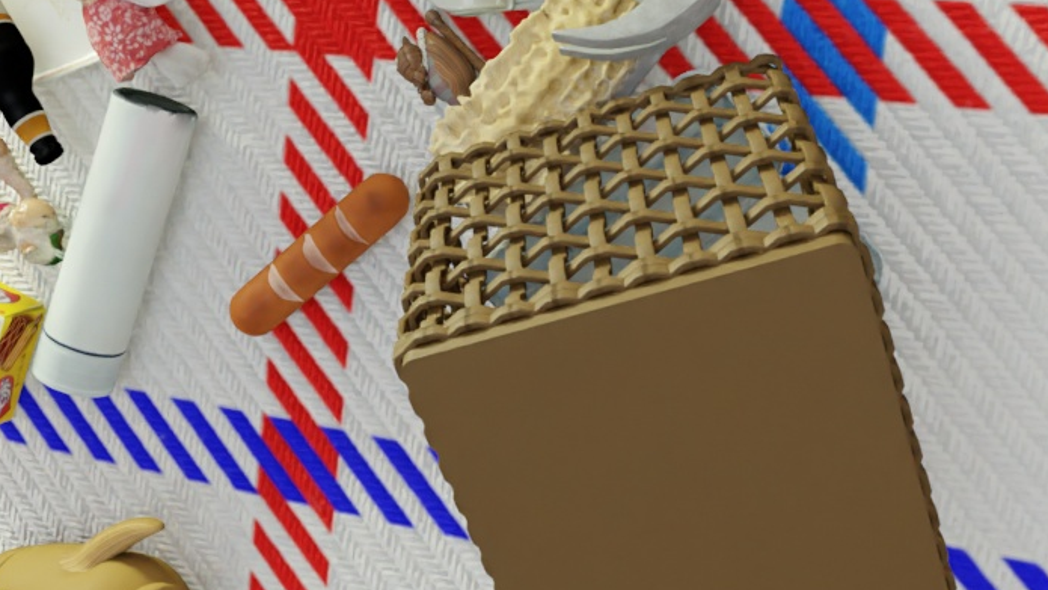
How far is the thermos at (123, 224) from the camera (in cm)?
103.8
